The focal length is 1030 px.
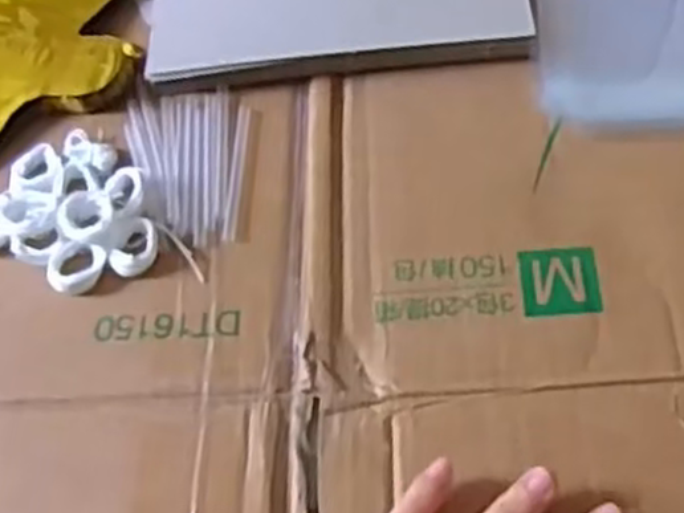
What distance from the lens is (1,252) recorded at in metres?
0.49

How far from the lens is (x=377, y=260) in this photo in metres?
0.46

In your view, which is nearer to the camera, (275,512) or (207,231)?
(275,512)

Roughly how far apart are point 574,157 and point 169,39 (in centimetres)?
22.2

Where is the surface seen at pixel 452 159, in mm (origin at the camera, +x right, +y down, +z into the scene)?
(53, -46, 486)

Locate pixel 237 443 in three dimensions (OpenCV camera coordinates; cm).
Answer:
(-4.2, 7.5, 42.5)

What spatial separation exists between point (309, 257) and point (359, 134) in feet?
0.24

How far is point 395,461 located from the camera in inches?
16.31

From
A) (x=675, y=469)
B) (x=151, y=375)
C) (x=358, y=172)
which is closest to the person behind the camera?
(x=675, y=469)

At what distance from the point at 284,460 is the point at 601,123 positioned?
8.59 inches

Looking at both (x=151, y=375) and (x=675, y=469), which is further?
(x=151, y=375)

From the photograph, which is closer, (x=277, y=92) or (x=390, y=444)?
(x=390, y=444)

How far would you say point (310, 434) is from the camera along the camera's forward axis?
425 millimetres

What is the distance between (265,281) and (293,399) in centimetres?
6.0

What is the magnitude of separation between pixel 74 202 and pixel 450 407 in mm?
198

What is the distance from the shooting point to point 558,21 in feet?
1.70

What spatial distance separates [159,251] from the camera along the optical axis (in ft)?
1.56

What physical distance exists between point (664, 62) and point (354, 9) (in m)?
0.16

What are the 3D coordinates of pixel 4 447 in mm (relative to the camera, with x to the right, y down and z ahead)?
(-138, 78, 439)

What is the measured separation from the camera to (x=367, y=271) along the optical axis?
0.46 meters

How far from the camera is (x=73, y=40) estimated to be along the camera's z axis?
0.55 meters

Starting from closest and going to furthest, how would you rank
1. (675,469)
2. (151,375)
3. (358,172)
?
(675,469) → (151,375) → (358,172)

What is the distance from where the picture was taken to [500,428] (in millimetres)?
414
